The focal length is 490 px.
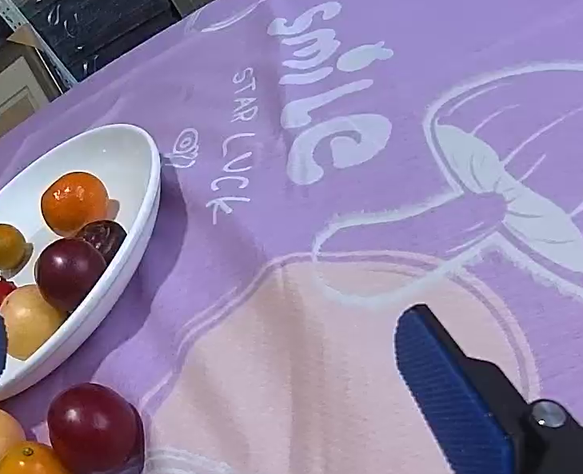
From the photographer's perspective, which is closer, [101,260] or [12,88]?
[101,260]

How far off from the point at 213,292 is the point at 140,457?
91 millimetres

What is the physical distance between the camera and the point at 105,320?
269 mm

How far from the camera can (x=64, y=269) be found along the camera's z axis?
23.1 centimetres

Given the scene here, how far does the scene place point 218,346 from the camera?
0.730 feet

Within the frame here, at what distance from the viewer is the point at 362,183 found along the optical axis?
252mm

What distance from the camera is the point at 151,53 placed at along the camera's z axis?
22.71 inches

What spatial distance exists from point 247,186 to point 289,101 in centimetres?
8.1

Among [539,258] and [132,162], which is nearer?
[539,258]

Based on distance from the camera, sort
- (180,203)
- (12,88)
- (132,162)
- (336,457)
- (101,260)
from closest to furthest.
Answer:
1. (336,457)
2. (101,260)
3. (180,203)
4. (132,162)
5. (12,88)

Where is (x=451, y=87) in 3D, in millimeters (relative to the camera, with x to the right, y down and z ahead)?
(96, -83, 267)

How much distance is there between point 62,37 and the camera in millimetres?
1254

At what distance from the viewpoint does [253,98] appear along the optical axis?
0.367m

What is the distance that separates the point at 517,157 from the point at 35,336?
0.262 m

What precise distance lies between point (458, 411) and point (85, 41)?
1477 mm

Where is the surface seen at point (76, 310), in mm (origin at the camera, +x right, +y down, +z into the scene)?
(-105, 39, 226)

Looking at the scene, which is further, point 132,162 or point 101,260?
point 132,162

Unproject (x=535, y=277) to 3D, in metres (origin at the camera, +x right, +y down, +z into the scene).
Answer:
(0.096, 0.018, 0.174)

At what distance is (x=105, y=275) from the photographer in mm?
236

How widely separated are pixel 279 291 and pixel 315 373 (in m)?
0.048

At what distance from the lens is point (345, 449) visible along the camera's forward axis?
0.543ft

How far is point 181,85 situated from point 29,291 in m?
0.274

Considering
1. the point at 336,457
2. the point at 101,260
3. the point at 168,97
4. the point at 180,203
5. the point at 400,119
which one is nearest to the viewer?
the point at 336,457
